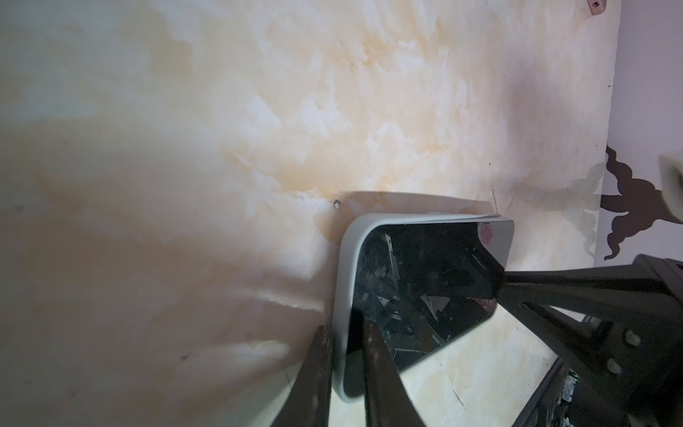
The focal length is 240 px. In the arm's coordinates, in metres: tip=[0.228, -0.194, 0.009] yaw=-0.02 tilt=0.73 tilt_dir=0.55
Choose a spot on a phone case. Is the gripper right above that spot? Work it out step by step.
Phone case: pixel (342, 295)
Spot straight below the gripper: (343, 341)
Gap right in the picture ≈ 0.000 m
Gap up in the picture ≈ 0.018 m
Picture right, in the arm's axes = (cos(yaw), sin(yaw)) = (cos(-0.02), sin(-0.02)) = (1.000, -0.020)
Picture up, in the arm's axes = (-sin(yaw), cos(yaw)) = (0.020, 1.000)
Move = gap right × picture right + gap up × picture up = 0.000 × (1.000, -0.020) + 0.018 × (0.020, 1.000) = (0.000, 0.018) m
New position = tip + move = (0.228, -0.194) + (0.000, 0.018) = (0.228, -0.176) m
Length of the move = √(0.000² + 0.018²) = 0.018 m
Lined up (within 0.02 m)? 0.018 < 0.02, so yes
